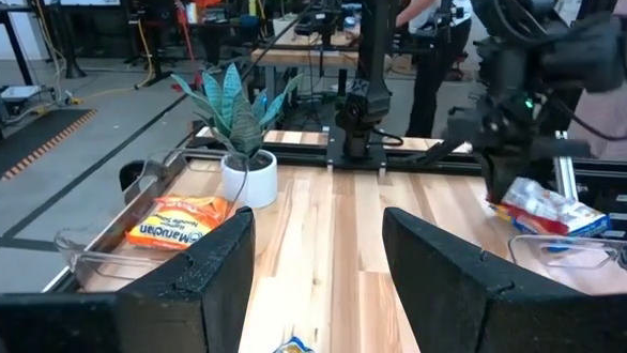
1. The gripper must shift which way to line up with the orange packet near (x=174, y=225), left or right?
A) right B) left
B) left
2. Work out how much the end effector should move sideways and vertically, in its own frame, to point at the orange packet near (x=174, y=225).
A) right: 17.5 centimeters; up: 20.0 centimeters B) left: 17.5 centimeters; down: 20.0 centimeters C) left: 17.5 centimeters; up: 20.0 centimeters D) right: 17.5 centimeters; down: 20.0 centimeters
B) left: 17.5 centimeters; down: 20.0 centimeters
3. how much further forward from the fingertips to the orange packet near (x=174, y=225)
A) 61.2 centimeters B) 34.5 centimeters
B) 34.5 centimeters
